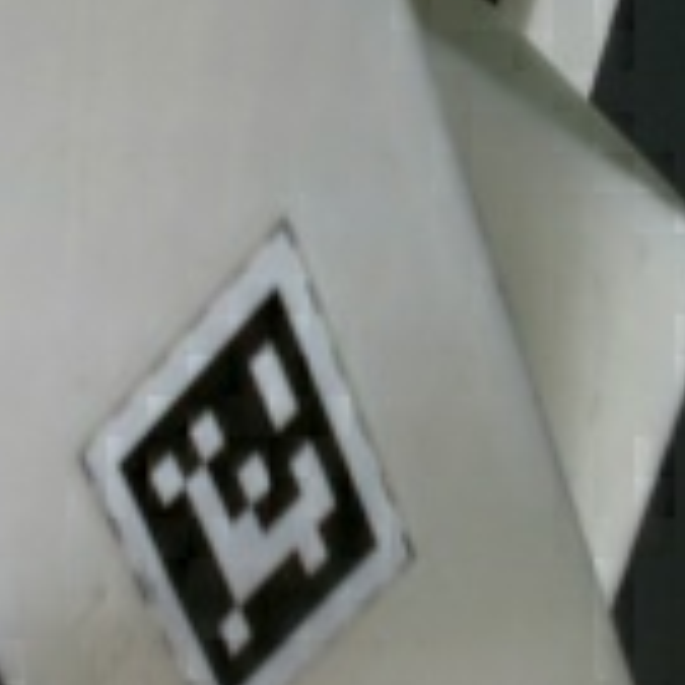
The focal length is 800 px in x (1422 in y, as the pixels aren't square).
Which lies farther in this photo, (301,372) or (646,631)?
(646,631)

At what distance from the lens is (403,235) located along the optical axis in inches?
3.12

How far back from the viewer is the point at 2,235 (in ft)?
0.250

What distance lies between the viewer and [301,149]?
3.02 inches

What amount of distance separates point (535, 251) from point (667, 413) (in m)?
0.026

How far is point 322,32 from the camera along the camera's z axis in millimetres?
75

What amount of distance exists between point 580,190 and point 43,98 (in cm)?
7.2

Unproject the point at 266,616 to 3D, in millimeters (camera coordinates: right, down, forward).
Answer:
(-8, 17, 86)

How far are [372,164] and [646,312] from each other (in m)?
0.057

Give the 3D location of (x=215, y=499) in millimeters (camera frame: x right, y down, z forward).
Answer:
(-13, 9, 83)

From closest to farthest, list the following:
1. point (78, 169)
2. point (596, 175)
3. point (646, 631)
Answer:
1. point (78, 169)
2. point (596, 175)
3. point (646, 631)

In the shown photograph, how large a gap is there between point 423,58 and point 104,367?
3.6 cm

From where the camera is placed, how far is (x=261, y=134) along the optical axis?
76mm

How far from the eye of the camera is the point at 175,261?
7.8cm

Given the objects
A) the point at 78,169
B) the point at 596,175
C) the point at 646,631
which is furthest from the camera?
the point at 646,631

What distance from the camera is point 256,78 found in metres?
0.075

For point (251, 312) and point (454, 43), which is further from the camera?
point (454, 43)

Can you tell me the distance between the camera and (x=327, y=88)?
0.076 meters

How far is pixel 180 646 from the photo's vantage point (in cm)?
8.6

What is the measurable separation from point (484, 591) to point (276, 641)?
23 mm

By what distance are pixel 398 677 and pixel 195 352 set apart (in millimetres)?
30

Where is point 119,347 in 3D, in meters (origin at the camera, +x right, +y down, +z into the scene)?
(-0.022, 0.000, 0.079)
